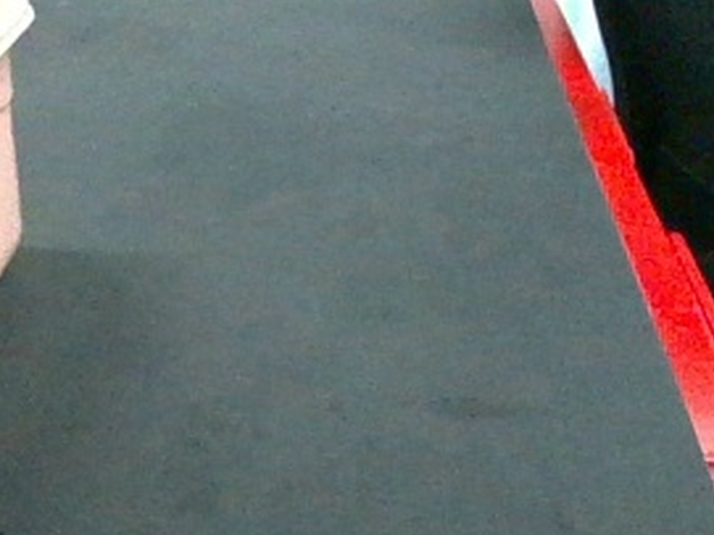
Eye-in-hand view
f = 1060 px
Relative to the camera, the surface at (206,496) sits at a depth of 42.8 cm.
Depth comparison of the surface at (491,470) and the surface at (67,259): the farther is the surface at (67,259).
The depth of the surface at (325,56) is 94.7 cm.
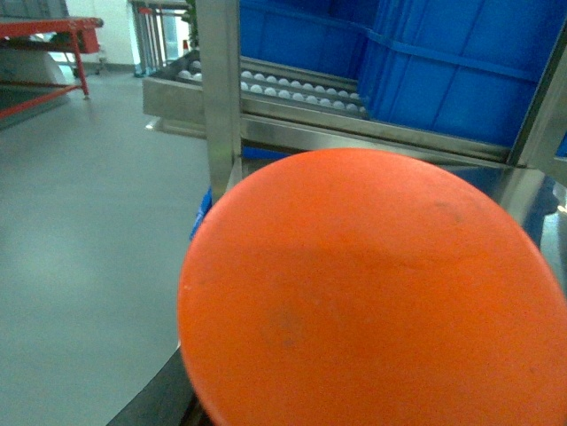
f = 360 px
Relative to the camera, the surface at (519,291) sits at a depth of 6.7 cm.
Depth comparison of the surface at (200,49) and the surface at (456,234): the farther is the surface at (200,49).
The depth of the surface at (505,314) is 6.5 cm.
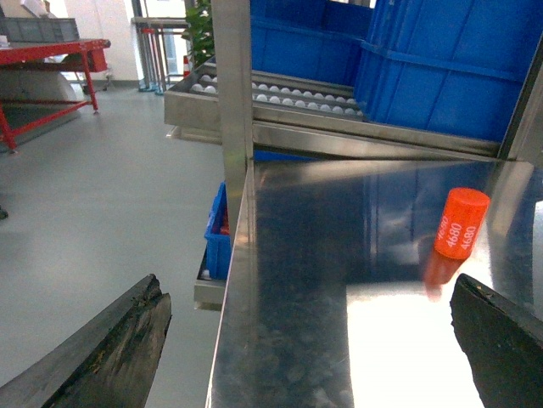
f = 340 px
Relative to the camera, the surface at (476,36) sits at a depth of 71.1 cm.
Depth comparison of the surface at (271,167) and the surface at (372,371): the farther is the surface at (271,167).
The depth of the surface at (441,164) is 74.3 cm.
